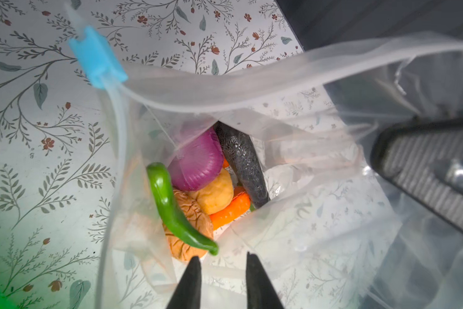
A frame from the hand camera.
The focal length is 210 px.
Q: Tell me the gap between the fingertips and the purple onion. Round it. Tell me briefly.
A: Straight-line range from the fingertips to the purple onion: 13cm.
Q: How far left or right should I steer the arm to line up with the eggplant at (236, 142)? Round it. Answer in a sentence.
A: The off-center distance of the eggplant from the gripper centerline is 2cm right.
